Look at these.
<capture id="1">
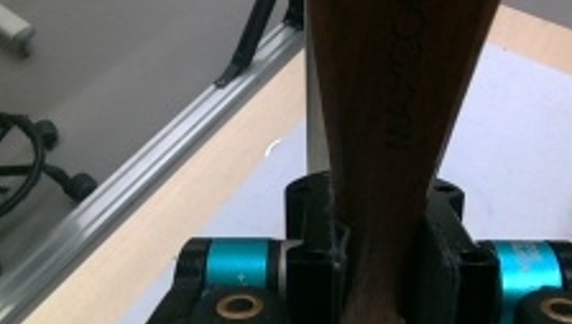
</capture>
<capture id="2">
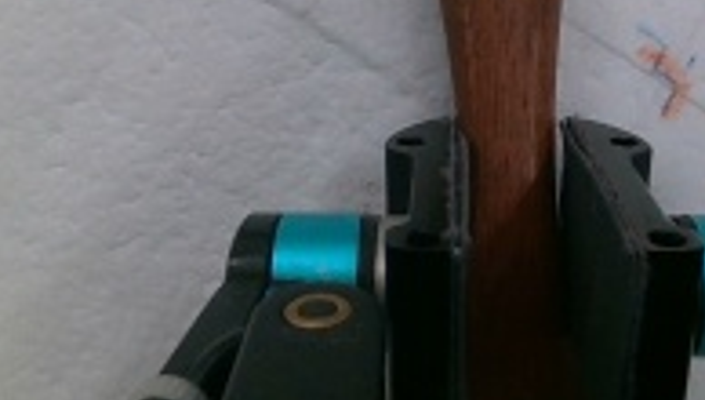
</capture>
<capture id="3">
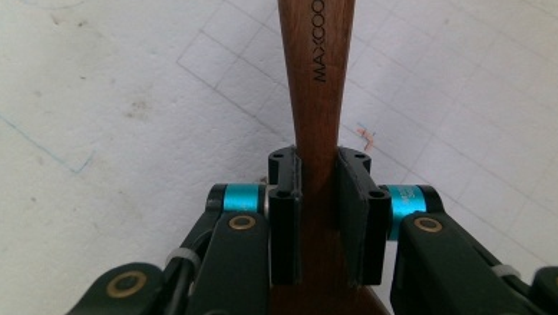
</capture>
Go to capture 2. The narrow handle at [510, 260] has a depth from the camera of 0.09 meters.
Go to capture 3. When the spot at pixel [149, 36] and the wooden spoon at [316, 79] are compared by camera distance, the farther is the spot at pixel [149, 36].
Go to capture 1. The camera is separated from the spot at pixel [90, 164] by 1.39 meters.
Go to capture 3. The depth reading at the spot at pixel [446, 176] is 0.14 meters.
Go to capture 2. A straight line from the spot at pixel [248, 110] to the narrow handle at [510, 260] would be 0.05 meters long.
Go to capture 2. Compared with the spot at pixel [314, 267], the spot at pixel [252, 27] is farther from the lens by 0.04 meters.
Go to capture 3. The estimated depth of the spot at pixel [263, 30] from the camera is 0.15 meters.
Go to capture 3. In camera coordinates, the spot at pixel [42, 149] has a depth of 0.15 meters.
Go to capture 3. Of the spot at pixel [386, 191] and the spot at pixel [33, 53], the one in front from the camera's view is the spot at pixel [386, 191].
